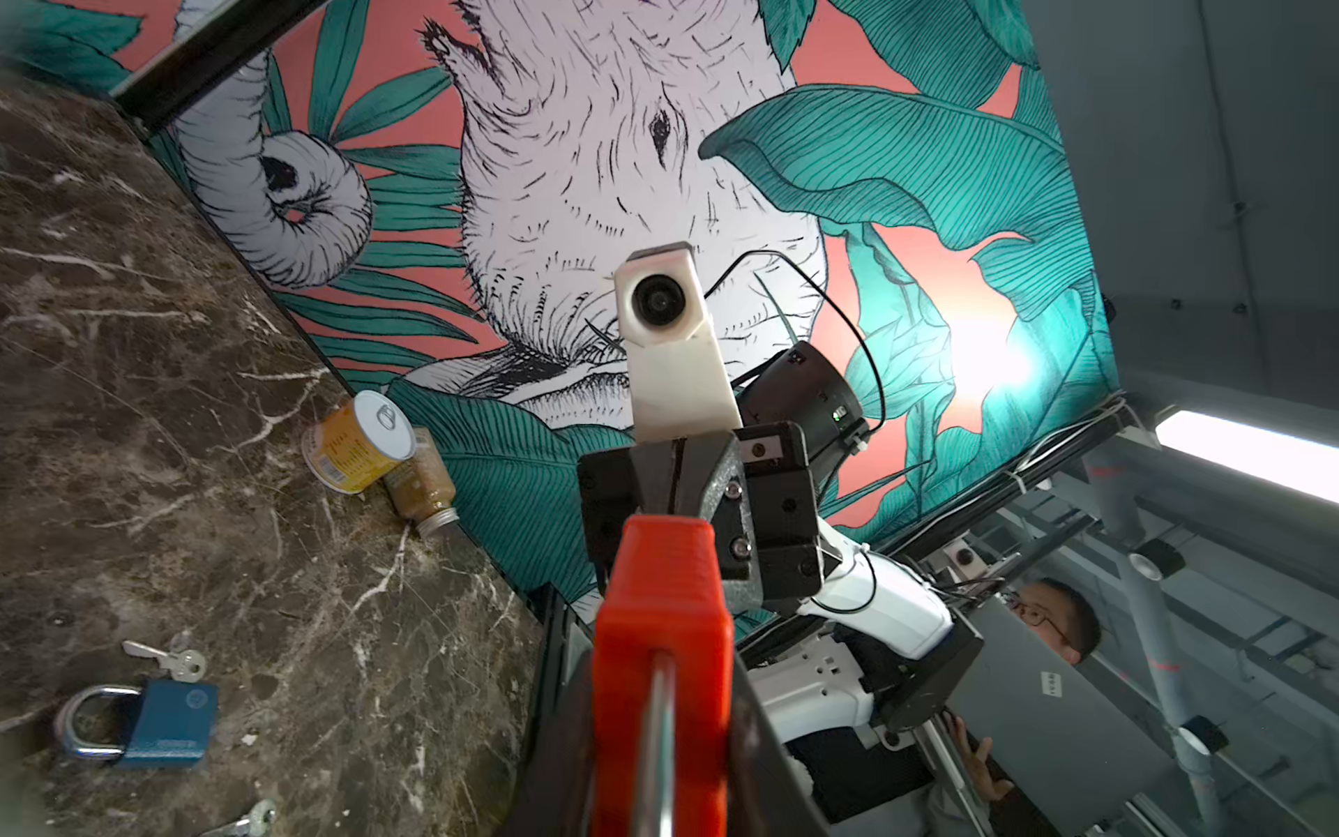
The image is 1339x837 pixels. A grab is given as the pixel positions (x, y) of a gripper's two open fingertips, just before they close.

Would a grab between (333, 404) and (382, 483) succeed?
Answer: Yes

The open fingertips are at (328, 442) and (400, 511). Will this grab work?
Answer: No

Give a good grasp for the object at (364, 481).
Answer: [[329, 403], [393, 478]]

